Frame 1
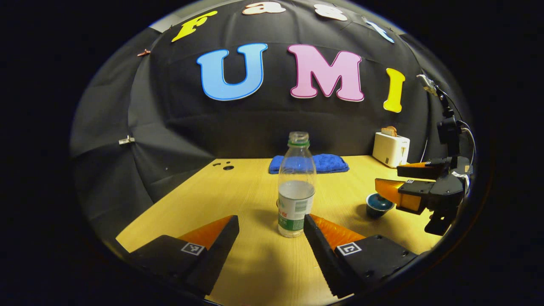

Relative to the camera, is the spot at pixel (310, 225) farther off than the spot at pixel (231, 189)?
No
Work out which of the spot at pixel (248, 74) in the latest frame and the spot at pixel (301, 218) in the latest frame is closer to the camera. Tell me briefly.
That would be the spot at pixel (301, 218) in the latest frame.
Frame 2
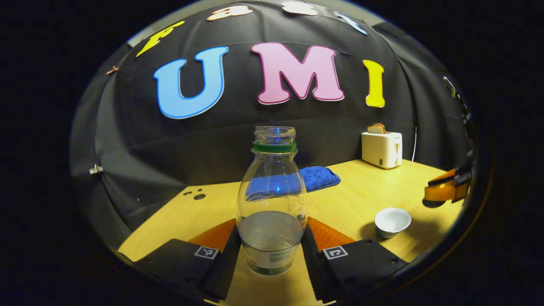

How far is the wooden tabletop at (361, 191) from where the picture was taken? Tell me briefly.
342 millimetres from the camera.
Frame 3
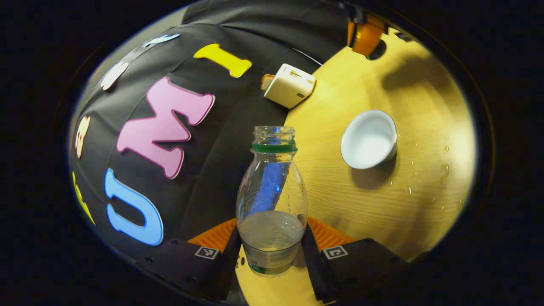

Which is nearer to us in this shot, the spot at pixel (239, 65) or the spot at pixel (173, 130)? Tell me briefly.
Closer: the spot at pixel (173, 130)
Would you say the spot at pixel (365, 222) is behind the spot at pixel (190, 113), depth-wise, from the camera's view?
No
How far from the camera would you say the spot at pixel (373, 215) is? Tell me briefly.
I'd say 131 millimetres.
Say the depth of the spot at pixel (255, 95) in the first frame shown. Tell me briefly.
Depth: 526 millimetres.
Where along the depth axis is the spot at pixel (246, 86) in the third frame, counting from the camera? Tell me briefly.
507 millimetres from the camera.
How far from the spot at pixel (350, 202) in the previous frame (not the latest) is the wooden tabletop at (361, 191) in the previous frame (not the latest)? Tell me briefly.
approx 79 millimetres
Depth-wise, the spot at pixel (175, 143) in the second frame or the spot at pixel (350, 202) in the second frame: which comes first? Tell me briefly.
I'd say the spot at pixel (350, 202) in the second frame.
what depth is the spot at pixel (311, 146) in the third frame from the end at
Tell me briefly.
635 millimetres, roughly.
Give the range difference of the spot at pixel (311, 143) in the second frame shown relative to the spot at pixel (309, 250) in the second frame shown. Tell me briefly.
460 millimetres more distance.
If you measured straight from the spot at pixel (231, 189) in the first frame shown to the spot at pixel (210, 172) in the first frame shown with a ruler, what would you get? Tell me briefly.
Looks like 207 millimetres.
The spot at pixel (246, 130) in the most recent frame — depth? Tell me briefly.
Close to 509 millimetres.
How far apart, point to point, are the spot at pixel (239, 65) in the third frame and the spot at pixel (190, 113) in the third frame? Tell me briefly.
The distance is about 324 millimetres.
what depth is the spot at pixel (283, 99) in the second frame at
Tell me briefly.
I'd estimate 450 millimetres.
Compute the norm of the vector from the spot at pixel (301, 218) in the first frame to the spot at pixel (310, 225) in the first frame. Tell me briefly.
The distance is about 96 millimetres.
